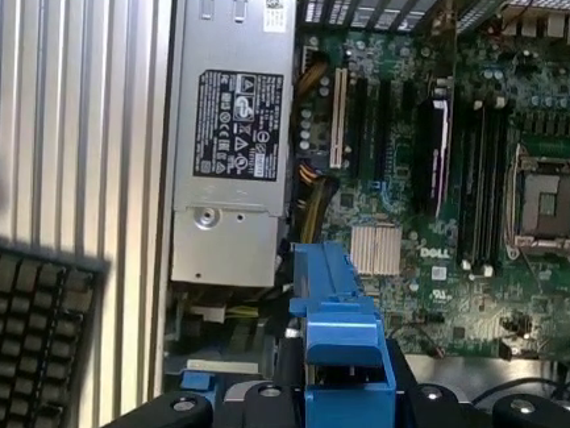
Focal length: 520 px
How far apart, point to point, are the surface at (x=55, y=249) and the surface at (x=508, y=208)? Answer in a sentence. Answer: They're about 41.8 cm apart.
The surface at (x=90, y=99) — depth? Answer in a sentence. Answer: It's roughly 47.9 cm from the lens.
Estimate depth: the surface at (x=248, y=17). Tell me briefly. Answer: Maybe 30.7 cm.
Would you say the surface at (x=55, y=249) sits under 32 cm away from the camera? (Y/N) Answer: N
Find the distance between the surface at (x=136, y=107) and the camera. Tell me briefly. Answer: Approximately 48.1 cm.
